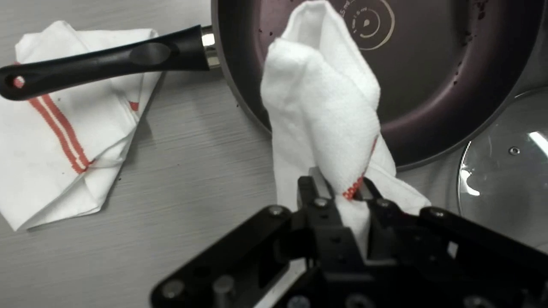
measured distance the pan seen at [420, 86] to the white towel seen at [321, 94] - 0.255 metres.
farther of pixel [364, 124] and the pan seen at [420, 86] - The pan seen at [420, 86].
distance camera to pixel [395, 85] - 0.351 metres.
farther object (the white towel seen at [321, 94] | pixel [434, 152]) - Pixel [434, 152].
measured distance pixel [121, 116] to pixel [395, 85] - 0.299 metres.
